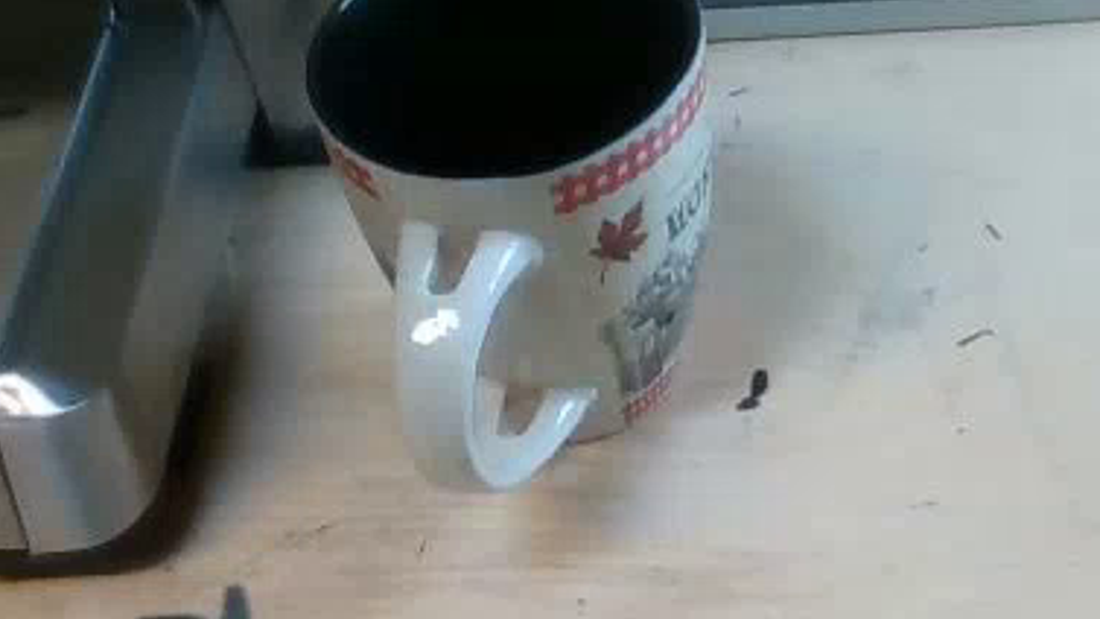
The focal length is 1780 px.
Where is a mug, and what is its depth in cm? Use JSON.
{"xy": [503, 77], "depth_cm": 41.1}
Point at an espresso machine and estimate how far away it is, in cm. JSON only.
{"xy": [10, 100], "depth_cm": 43.0}
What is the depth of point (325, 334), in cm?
45.7
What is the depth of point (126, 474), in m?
0.39
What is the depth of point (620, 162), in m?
0.35
